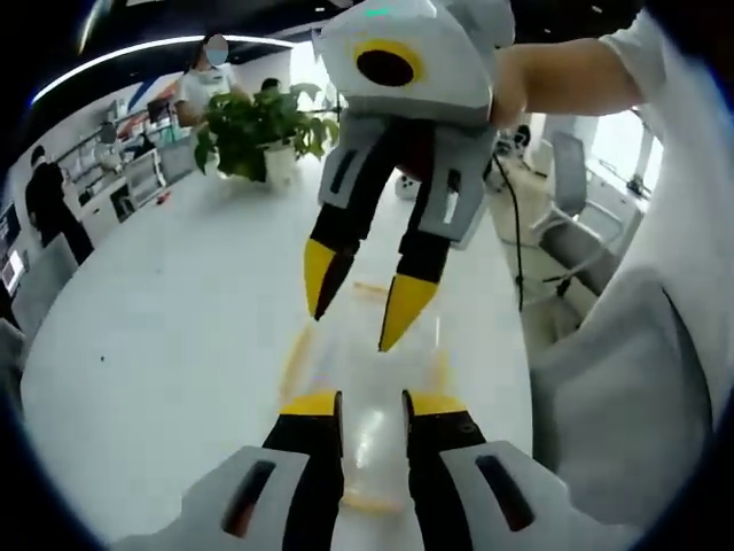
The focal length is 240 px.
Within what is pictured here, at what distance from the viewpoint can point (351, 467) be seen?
0.160m

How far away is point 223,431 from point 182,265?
1.030ft

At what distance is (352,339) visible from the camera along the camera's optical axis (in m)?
0.261

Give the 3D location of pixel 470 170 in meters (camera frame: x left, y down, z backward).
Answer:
(-0.047, -0.051, -0.104)

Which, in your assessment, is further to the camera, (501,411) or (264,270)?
(264,270)

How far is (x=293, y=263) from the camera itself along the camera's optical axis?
0.351 m

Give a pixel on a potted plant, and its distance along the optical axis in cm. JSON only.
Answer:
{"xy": [258, 126], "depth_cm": 41.5}

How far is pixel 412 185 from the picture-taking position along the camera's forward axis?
0.495m

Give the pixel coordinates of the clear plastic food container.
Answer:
[369,396]

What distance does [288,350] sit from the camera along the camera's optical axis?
24.6cm

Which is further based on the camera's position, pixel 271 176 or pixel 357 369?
pixel 271 176

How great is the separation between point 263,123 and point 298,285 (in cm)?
39.2

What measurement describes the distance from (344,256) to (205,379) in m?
0.221

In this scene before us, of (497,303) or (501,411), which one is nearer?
(501,411)

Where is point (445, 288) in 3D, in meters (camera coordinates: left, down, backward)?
(-0.097, 0.017, -0.321)

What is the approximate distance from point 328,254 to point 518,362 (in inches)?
9.66

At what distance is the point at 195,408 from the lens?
7.02 inches

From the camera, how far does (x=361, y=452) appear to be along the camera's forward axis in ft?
0.562

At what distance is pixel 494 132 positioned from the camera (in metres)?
0.095
